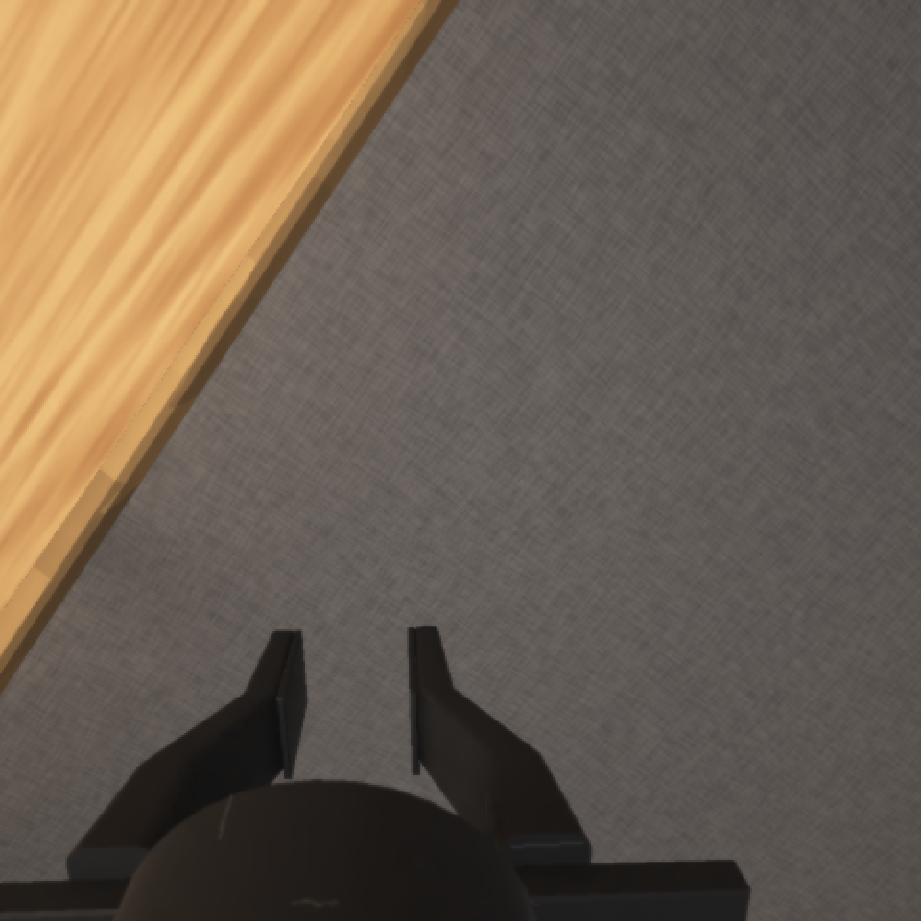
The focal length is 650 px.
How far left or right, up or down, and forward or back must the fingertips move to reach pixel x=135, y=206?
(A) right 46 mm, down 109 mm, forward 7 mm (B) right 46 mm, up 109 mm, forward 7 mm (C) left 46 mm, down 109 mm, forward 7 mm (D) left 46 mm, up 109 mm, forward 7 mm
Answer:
D
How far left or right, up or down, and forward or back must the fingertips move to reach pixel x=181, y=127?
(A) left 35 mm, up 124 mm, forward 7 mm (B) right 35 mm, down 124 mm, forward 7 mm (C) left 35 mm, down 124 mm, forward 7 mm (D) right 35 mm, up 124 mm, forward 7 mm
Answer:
A
